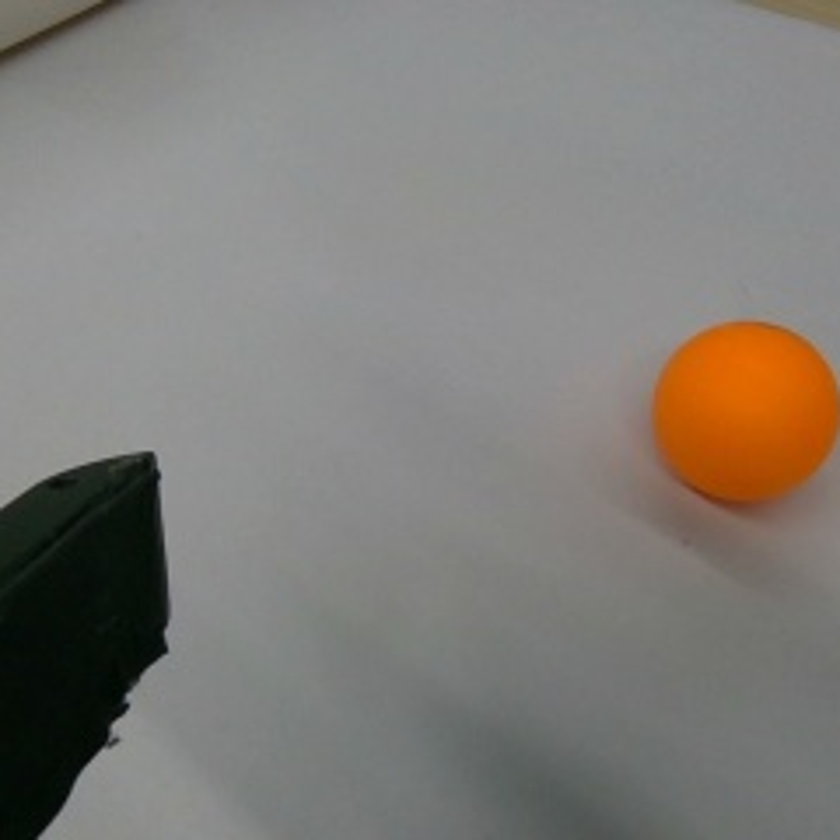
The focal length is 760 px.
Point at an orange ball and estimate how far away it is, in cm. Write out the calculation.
Pixel: (743, 411)
Opposite edges: (747, 323), (747, 505)
Size in pixels = 505 - 323 = 182 px
Physical size ≈ 4.0 cm
Distance from the camera = focal length · physical size / size in pixels = 760 · 4.0 / 182 = 16.7 cm
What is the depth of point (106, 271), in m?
0.232
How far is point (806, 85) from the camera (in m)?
0.271
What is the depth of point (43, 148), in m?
0.273
